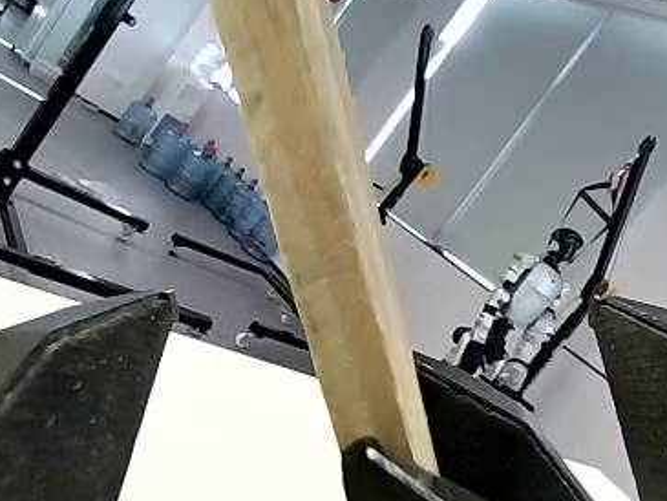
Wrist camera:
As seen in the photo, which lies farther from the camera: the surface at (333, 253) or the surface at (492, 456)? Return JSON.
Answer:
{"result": "surface at (492, 456)"}
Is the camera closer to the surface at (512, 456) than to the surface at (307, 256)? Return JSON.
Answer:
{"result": false}
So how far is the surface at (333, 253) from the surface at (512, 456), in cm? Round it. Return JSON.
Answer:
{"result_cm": 7}
